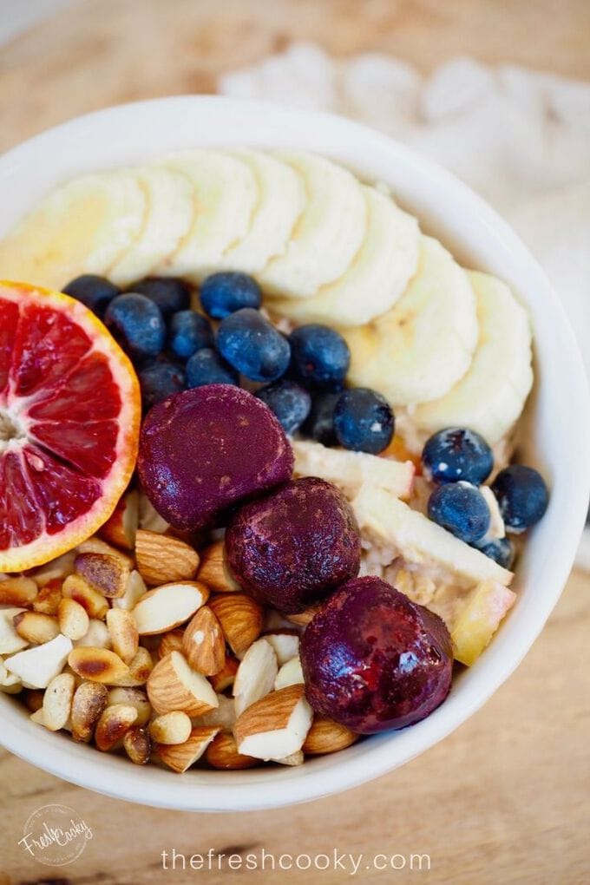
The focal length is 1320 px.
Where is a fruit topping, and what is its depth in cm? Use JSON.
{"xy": [375, 658], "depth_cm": 24.4}
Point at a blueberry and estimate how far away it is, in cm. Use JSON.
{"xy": [253, 346], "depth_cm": 27.7}
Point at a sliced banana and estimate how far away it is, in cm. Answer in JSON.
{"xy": [488, 368], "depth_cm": 28.7}
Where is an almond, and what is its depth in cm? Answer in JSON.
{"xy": [274, 724], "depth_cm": 25.0}
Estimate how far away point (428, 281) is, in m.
0.293
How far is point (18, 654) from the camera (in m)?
0.256
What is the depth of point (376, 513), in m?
0.272
